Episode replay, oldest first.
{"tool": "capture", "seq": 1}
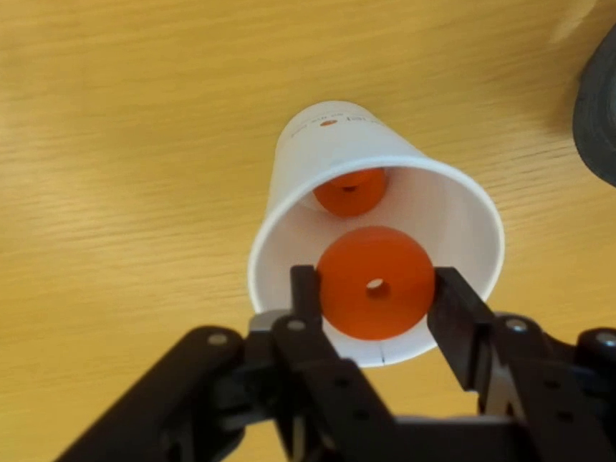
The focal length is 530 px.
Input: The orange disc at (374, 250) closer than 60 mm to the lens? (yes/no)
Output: No
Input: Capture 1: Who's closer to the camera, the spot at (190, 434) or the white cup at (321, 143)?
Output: spot at (190, 434)
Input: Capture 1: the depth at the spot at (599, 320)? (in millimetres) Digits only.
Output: 357
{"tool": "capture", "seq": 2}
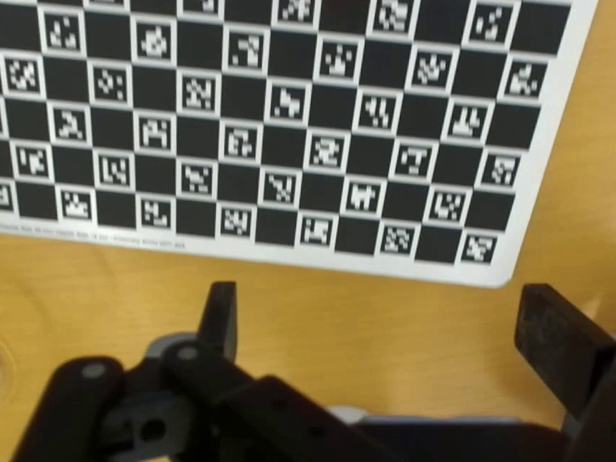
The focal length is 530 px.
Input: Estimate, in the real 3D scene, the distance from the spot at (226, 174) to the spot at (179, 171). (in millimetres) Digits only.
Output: 23
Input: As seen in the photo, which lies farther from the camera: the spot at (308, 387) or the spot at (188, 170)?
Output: spot at (308, 387)
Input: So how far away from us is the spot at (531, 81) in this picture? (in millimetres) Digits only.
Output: 228
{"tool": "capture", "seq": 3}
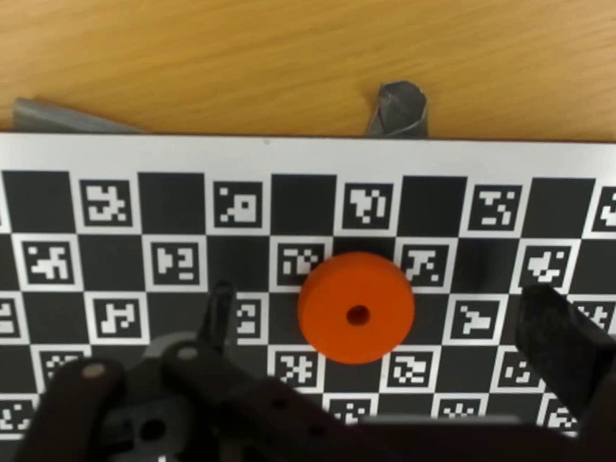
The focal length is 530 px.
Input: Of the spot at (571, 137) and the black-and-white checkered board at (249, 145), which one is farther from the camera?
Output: spot at (571, 137)
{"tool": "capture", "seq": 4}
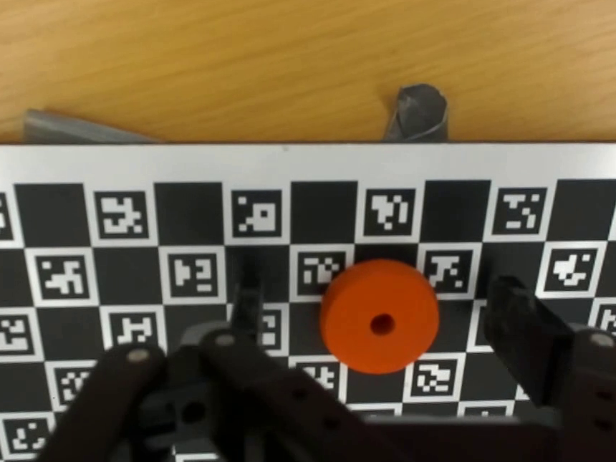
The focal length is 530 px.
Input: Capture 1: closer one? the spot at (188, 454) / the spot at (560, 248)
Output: spot at (188, 454)
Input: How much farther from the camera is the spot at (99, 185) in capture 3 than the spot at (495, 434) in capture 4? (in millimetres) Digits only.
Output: 61
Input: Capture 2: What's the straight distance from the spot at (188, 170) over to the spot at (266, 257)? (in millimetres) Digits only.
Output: 58
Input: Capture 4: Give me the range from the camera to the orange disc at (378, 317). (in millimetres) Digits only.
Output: 168
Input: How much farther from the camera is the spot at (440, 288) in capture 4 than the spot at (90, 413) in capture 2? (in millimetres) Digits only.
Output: 79
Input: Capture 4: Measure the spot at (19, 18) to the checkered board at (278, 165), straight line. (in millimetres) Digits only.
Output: 89
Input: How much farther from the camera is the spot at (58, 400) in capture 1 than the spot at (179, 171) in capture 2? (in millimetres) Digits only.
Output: 104
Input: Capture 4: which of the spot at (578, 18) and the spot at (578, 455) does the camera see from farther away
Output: spot at (578, 18)
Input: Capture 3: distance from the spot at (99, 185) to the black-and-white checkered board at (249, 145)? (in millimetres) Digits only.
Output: 47
